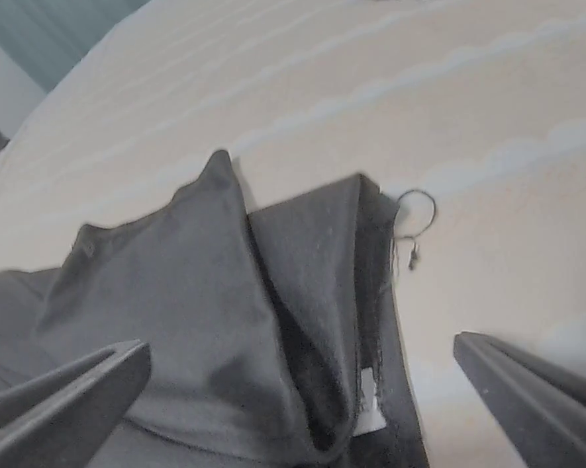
As far as I can tell, point column 387, row 334 is 0.118 meters from the camera.
Comparing how far point column 543, row 144 and point column 151, row 237 are from the camera, the farther is point column 151, row 237.
The camera is separated from point column 447, row 181 by 0.135 meters.
Straight-line distance, point column 447, row 181 to point column 387, row 334: 0.067 meters.
